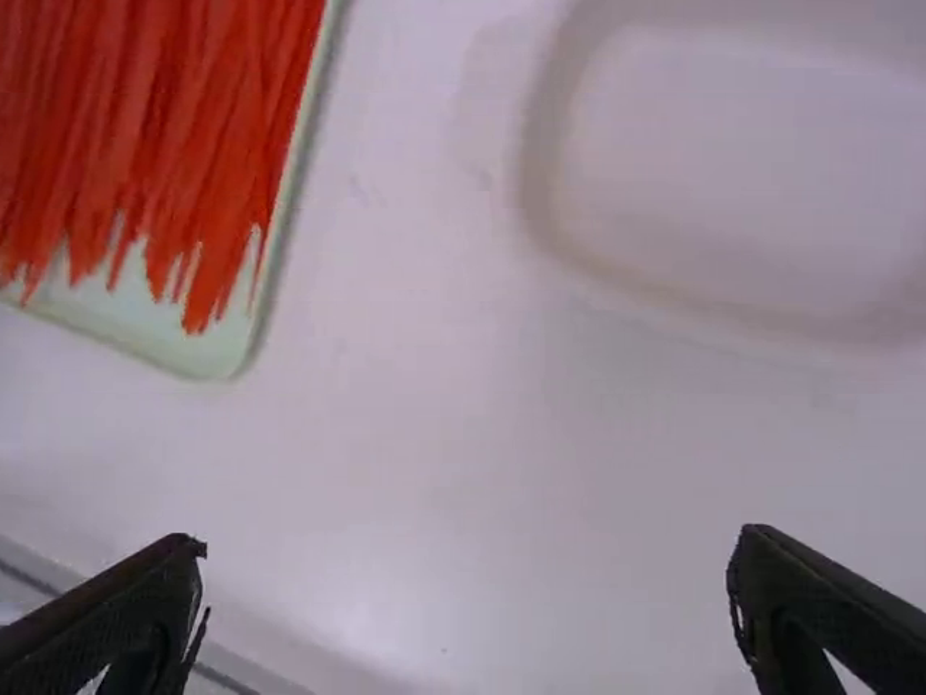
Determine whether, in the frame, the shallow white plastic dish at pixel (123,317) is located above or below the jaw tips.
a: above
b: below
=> a: above
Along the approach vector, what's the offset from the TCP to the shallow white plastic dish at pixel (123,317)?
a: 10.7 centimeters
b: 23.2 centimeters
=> b: 23.2 centimeters
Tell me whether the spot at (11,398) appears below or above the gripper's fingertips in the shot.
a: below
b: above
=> b: above
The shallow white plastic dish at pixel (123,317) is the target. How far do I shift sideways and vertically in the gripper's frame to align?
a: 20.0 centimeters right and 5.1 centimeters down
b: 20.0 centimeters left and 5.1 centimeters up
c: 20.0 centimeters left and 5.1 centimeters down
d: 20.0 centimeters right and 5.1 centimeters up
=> c: 20.0 centimeters left and 5.1 centimeters down
